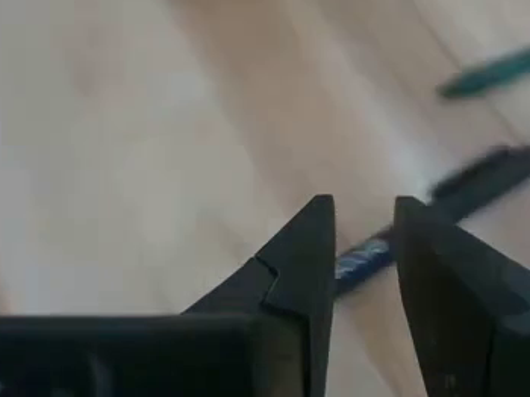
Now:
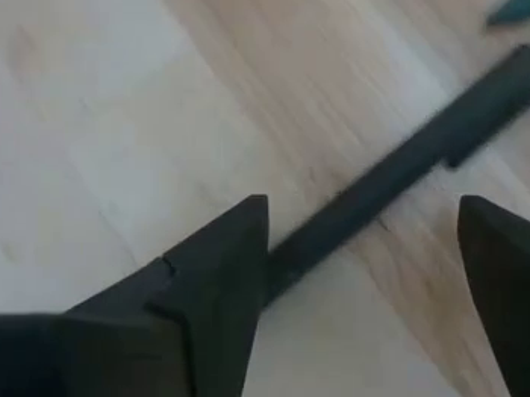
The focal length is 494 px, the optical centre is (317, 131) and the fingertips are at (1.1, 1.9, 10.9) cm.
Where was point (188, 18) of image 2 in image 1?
[214, 71]
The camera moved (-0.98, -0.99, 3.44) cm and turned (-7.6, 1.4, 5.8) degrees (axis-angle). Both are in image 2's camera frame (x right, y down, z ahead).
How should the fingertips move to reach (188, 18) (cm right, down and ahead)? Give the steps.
Same point in image 1: (214, 71)
Lens distortion: small
Corrected for the turn = (214, 71) rotated by (7.6, -1.4, -5.8) degrees = (190, 14)
Disparity in y = 14 - 18 = -4 px, too small to triangulate
Depth ≈ 13.1 cm
Right of the camera = (x - centre x) × depth / focal length = (188 - 317) × 13.1 / 494 = -3.4 cm
Down from the camera = (y - centre y) × depth / focal length = (18 - 131) × 13.1 / 494 = -3.0 cm
From the fingertips = (right, down, depth) - fingertips = (-3.4, -3.0, 13.1) - (1.1, 1.9, 10.9) = (-4.5, -4.9, 2.2) cm
Between the fingers? no
